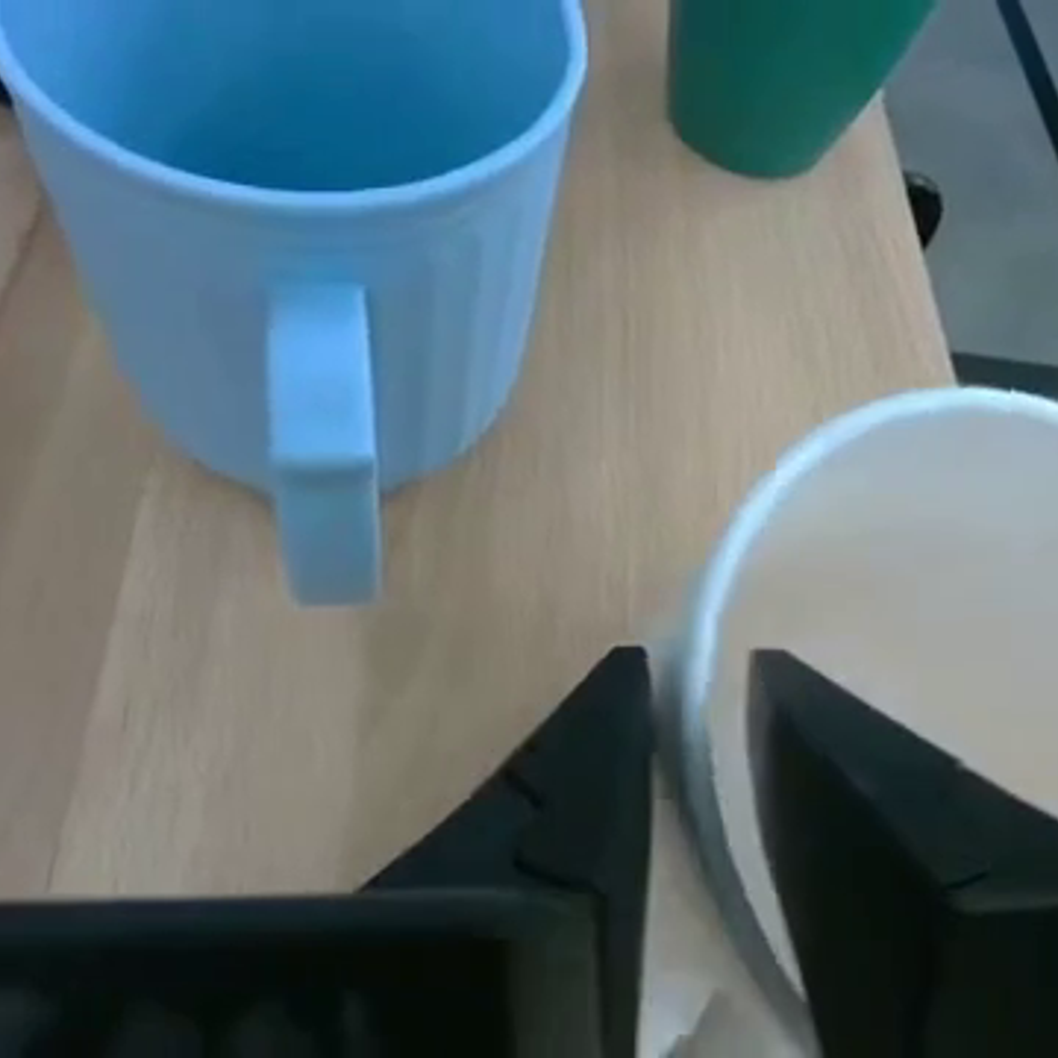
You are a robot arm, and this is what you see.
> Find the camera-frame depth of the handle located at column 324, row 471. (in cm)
Somewhere near 12.1 cm.
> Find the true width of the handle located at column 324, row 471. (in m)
About 0.013 m, judging by the image.
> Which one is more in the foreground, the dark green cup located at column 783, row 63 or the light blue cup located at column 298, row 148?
The light blue cup is closest.
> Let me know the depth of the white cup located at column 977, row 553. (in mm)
Approximately 159 mm.
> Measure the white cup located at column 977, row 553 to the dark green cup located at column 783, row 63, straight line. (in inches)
Somewhere around 6.1 in.
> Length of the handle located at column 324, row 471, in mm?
46 mm, roughly.
